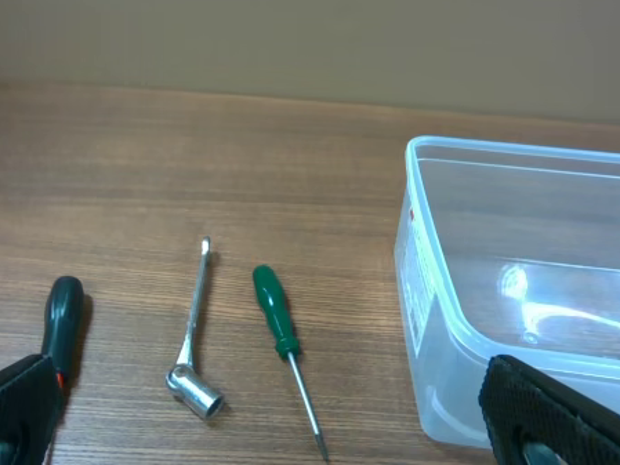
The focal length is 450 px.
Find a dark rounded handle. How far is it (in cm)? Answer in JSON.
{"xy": [66, 294], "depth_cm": 28.5}
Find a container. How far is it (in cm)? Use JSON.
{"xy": [557, 238], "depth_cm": 33.2}
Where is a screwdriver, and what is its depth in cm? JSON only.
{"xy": [268, 287], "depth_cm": 31.0}
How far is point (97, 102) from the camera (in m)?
0.565
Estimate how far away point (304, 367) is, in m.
0.277
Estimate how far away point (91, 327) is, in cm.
29.2
